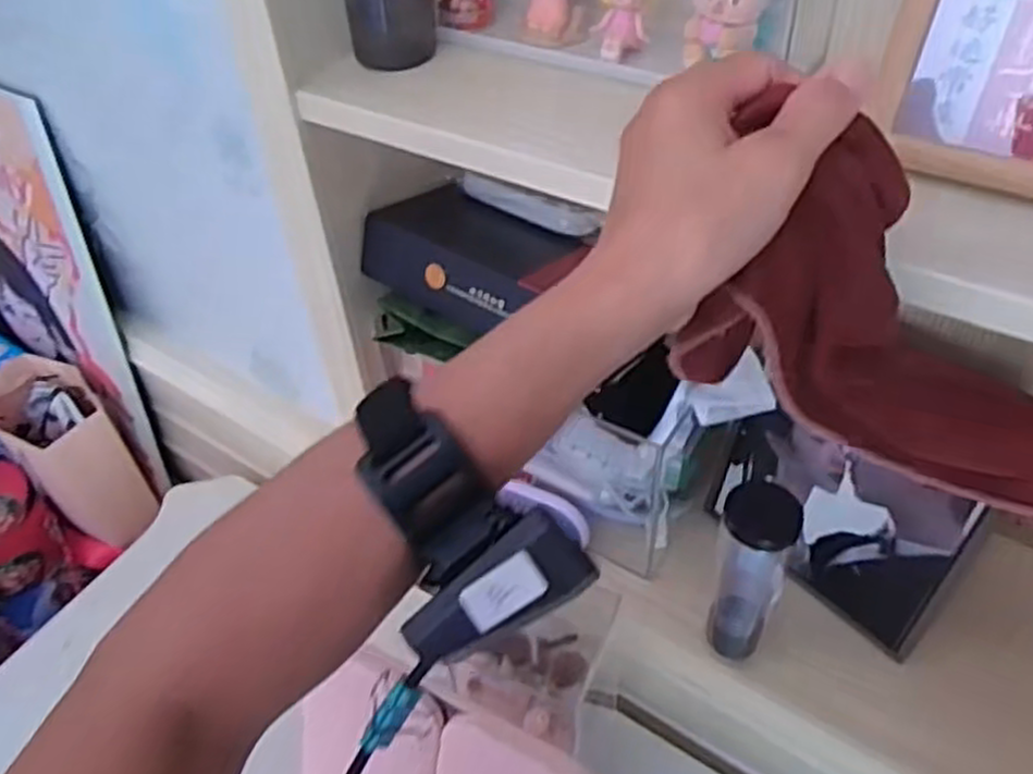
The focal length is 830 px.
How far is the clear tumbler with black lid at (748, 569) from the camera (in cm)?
61.5
